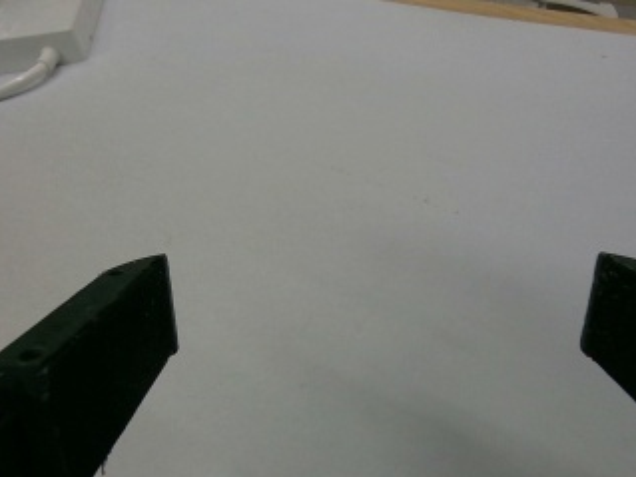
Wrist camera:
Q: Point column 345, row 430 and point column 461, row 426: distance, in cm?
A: 3.5
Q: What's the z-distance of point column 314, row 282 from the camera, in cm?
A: 17.0
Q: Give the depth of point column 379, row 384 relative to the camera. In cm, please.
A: 13.9
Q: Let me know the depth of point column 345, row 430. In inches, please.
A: 5.1
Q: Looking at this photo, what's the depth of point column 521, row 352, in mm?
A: 142
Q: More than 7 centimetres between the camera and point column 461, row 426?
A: Yes
